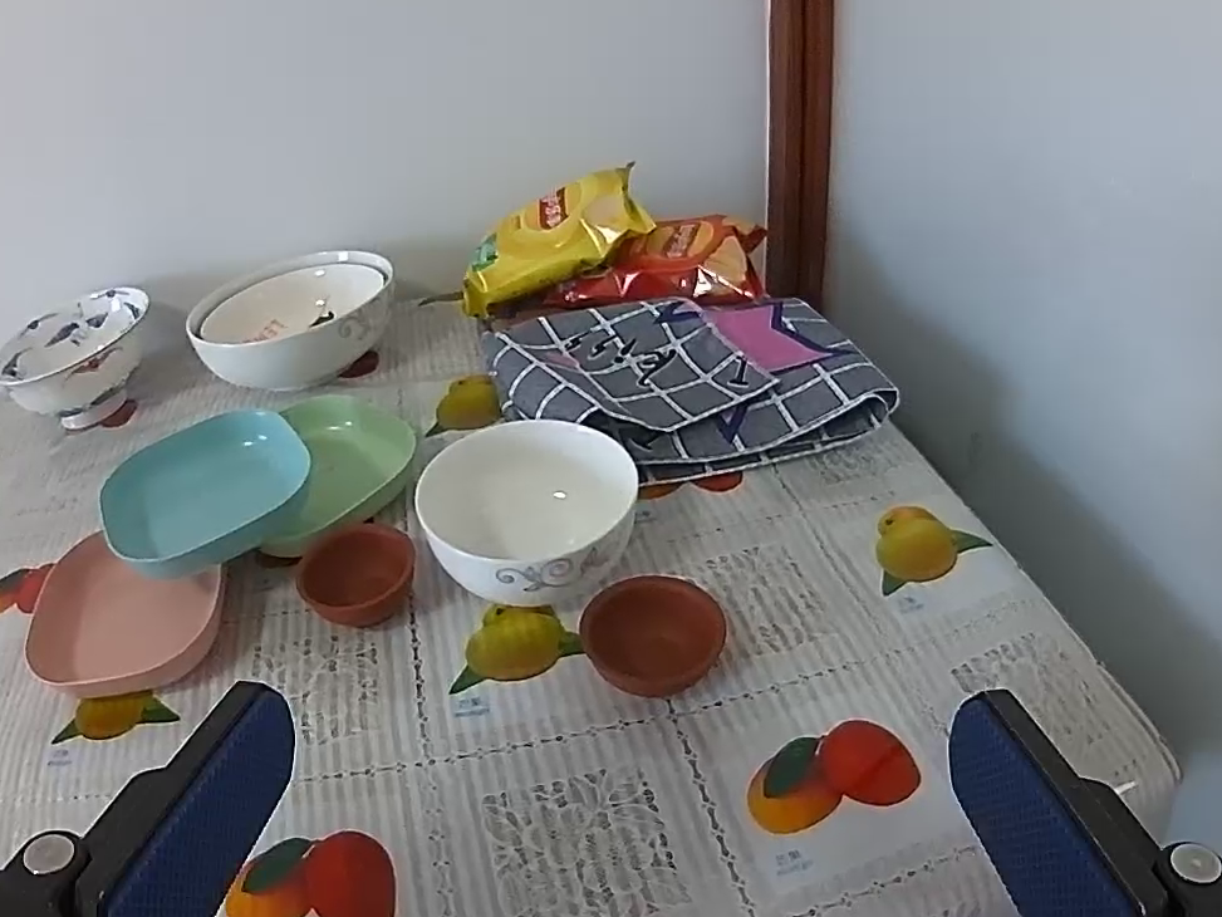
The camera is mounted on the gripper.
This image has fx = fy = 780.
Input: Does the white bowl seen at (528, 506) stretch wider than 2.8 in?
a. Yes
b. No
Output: a
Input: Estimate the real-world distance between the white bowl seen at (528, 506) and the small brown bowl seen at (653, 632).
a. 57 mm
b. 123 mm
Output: b
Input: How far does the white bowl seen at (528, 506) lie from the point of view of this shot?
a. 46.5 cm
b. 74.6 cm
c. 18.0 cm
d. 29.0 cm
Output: a
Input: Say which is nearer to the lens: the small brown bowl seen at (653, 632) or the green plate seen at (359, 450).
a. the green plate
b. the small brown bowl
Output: b
